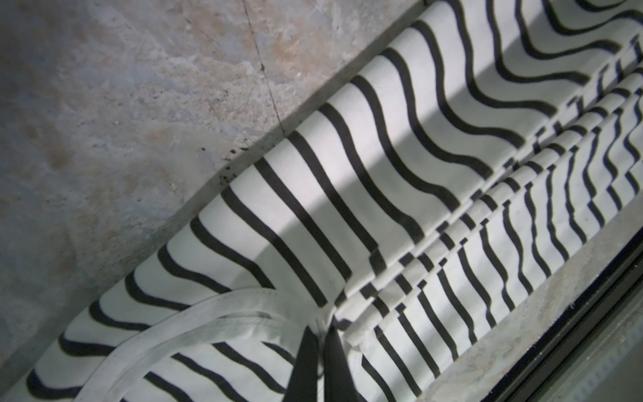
Distance, point <153, 133> to point <75, 248>, in cm? Tell me briefly.
roughly 5.9 centimeters
quick q: point <81, 40> under 3.4 centimeters from the cam? Write 1 for yes and 0 for no.
0
Does point <109, 42> sit beyond the 19 centimeters mark from the camera? Write 1 for yes and 0 for no.
0
Please determine how far apart point <109, 42> and point <81, 40> are. Measure in cm. Tell me briefly.
0.9 centimeters
